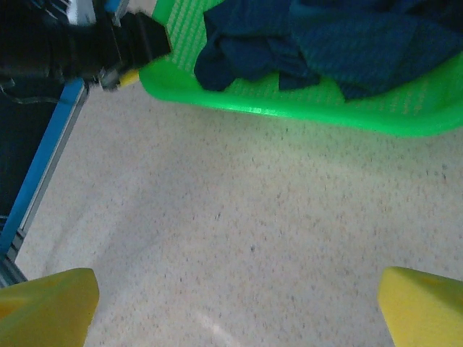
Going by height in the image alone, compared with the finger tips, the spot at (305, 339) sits lower.
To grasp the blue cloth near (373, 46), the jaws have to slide right.
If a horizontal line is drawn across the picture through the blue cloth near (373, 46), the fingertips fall below it.
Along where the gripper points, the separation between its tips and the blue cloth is 225 millimeters.
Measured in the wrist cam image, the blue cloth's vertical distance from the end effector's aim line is 65 millimeters up.
